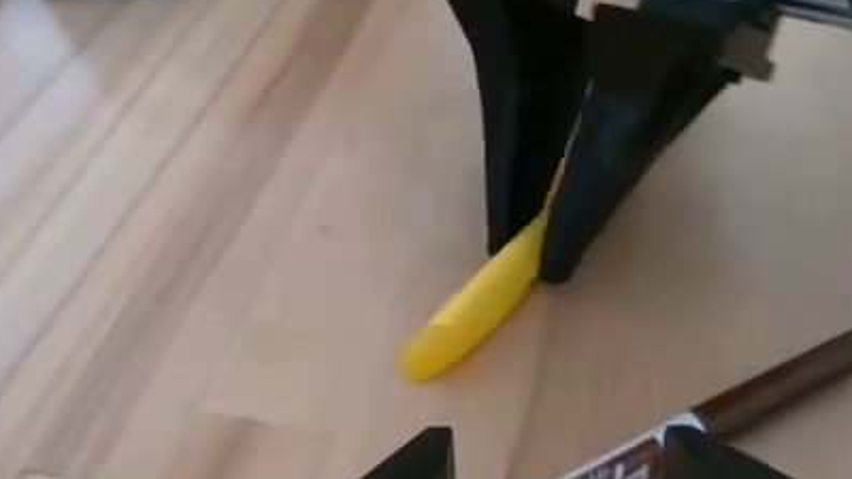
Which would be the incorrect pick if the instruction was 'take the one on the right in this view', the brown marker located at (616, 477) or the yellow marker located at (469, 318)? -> the yellow marker
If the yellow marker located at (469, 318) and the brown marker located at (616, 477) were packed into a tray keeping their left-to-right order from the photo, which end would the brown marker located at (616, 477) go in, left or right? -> right
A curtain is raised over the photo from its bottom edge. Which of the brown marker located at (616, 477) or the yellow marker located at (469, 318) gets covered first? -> the brown marker
